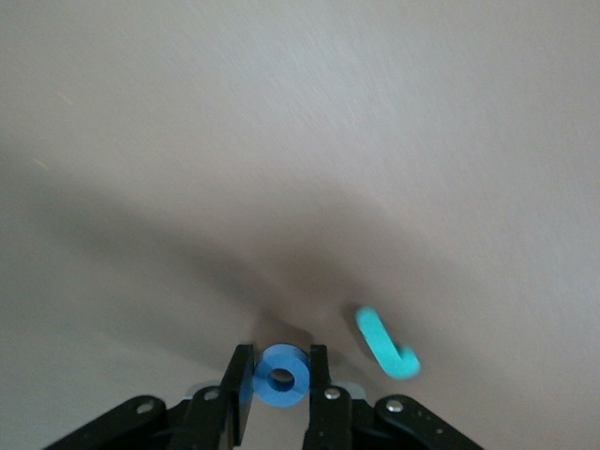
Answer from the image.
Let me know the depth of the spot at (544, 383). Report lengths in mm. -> 162 mm
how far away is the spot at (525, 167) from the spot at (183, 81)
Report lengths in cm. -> 14.2 cm
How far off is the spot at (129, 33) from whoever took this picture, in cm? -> 14.1 cm
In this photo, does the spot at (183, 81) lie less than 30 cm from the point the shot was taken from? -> Yes
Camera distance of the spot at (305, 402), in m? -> 0.165 m
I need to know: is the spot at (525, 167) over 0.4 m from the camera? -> No
